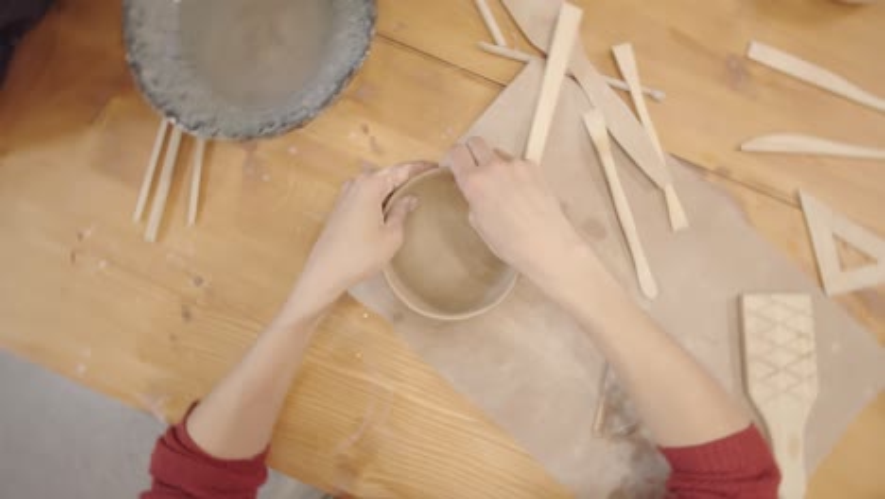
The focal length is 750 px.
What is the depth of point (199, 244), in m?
0.654
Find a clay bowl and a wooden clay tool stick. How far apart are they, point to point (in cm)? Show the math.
Clay bowl: at (445, 256), depth ≈ 65.1 cm
Wooden clay tool stick: at (621, 201), depth ≈ 66.5 cm
Gap in the image plane ≈ 16.4 cm
Depth gap = 66.5 - 65.1 = 1.4 cm
Total distance = √(gap in the image plane² + depth gap²) = √(16.4² + 1.4²) = 16.5 cm
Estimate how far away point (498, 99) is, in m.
0.670
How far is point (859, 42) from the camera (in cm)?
68.5
